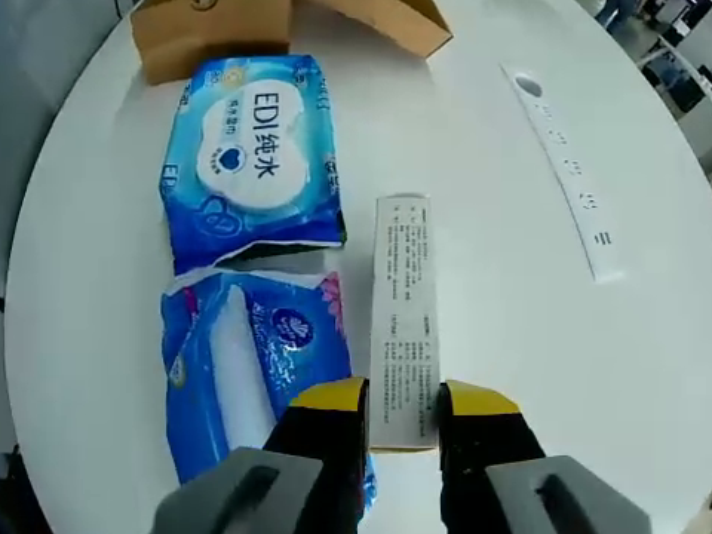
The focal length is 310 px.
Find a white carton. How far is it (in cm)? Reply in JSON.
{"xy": [404, 337], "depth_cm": 12.0}
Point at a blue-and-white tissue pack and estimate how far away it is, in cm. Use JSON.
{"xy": [249, 169], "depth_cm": 16.9}
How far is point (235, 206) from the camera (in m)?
0.158
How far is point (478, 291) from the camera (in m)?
0.215
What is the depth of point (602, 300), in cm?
24.4
